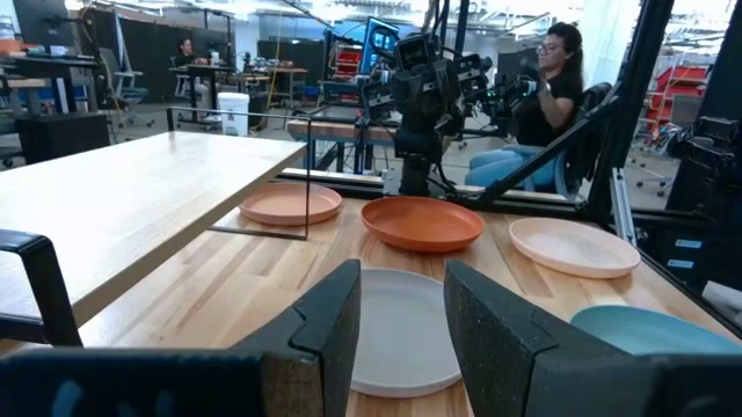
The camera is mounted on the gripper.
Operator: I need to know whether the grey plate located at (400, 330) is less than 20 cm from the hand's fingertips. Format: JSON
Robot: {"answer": false}
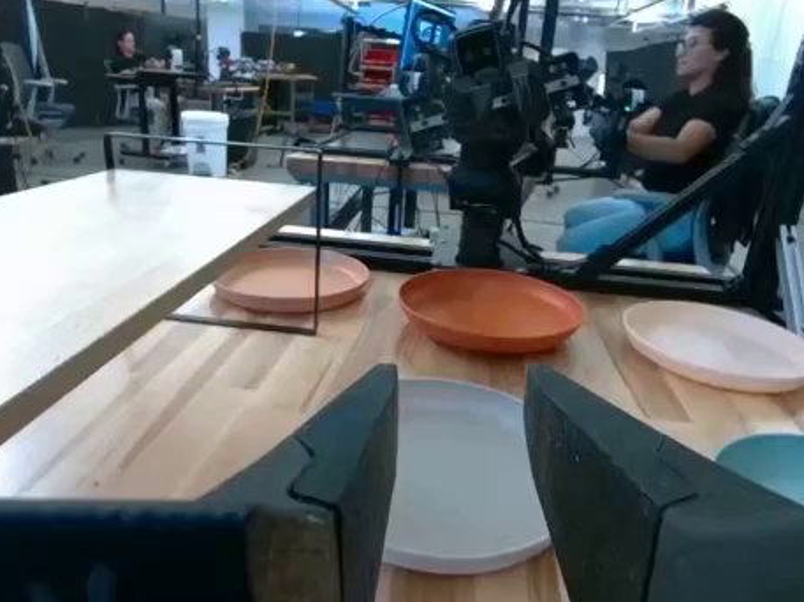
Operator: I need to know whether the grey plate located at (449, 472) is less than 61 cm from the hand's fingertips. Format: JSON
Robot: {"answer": true}
